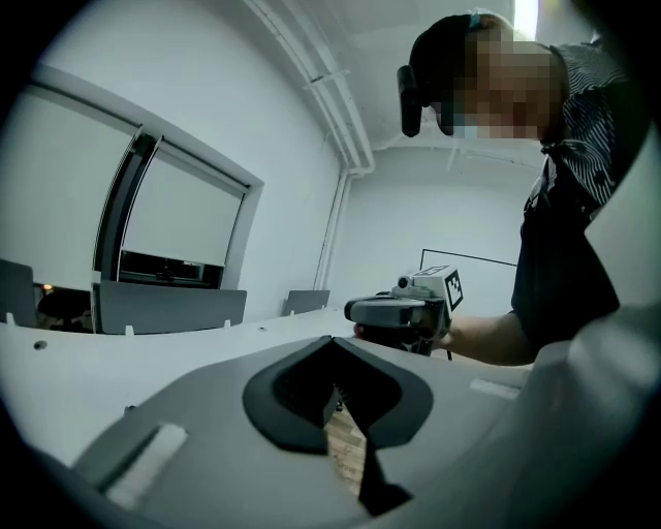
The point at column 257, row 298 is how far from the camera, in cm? 117.1 cm.
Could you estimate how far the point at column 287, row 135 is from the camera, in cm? 113.7 cm.
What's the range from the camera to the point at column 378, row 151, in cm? 225.0 cm.
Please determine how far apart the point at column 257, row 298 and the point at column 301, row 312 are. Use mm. 555 mm.
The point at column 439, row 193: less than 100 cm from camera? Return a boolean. False
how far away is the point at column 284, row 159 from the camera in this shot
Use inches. 46.6 in.
